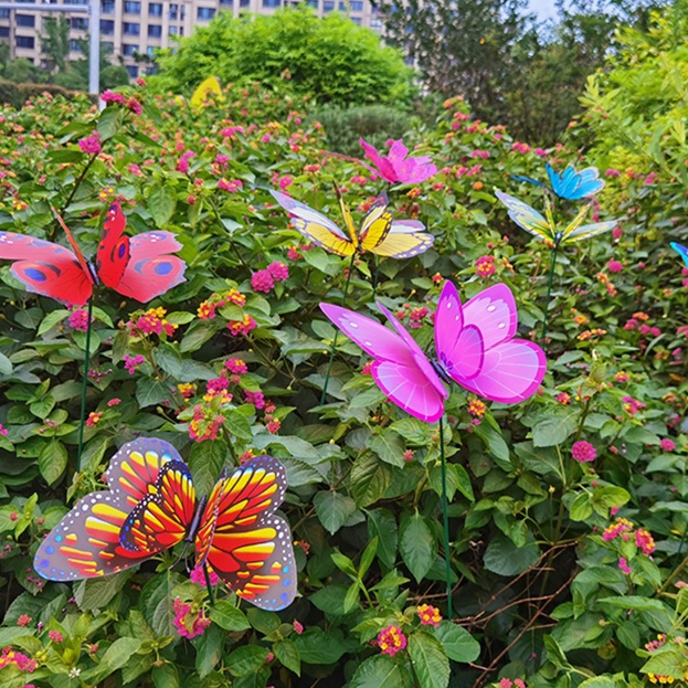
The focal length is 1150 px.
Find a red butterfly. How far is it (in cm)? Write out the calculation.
Location: (180, 517)
Endpoints: (63, 517), (290, 530)
Size in pixels = sqrt((290 - 63)^2 + (530 - 517)^2) = 227 px
Real size ≈ 20.0 cm
Distance = focal length * real size / size in pixels = 1150 * 20.0 / 227 = 101.3 cm
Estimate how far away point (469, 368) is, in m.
1.029
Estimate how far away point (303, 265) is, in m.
1.580
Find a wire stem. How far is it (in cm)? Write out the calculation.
Location: (445, 518)
Endpoints: (443, 414), (450, 620)
Size in pixels = sqrt((450 - 443)^2 + (620 - 414)^2) = 206 px
Real size ≈ 19.8 cm
Distance = focal length * real size / size in pixels = 1150 * 19.8 / 206 = 110.5 cm
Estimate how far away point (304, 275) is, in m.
1.588
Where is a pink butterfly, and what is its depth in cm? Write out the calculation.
Location: (456, 351)
Endpoints: (335, 325), (544, 356)
Size in pixels = sqrt((544 - 335)^2 + (356 - 325)^2) = 211 px
Real size ≈ 19.2 cm
Distance = focal length * real size / size in pixels = 1150 * 19.2 / 211 = 104.6 cm
